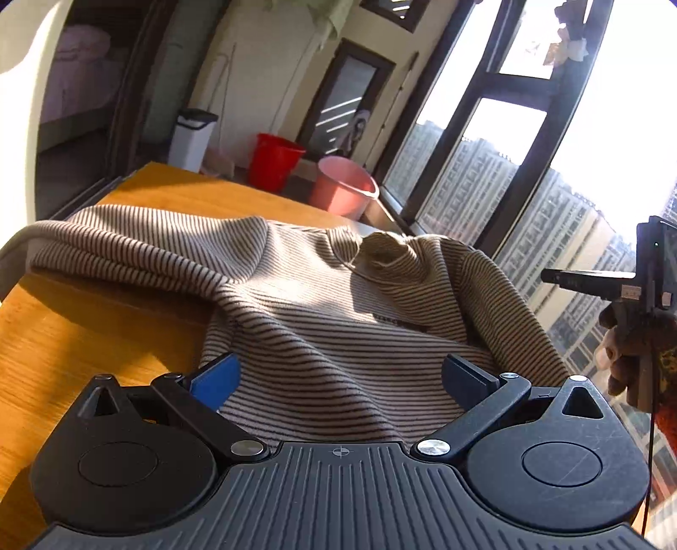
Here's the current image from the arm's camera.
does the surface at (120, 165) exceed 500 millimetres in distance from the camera Yes
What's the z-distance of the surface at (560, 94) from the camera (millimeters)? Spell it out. Eight hundred fifty-eight millimetres
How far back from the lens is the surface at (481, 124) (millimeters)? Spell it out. One thousand four hundred twenty-seven millimetres
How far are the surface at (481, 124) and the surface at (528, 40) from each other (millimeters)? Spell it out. Five hundred sixty-nine millimetres
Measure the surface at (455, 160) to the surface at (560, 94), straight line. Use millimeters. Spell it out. Seven hundred seventy-seven millimetres
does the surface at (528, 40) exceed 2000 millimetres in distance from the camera No
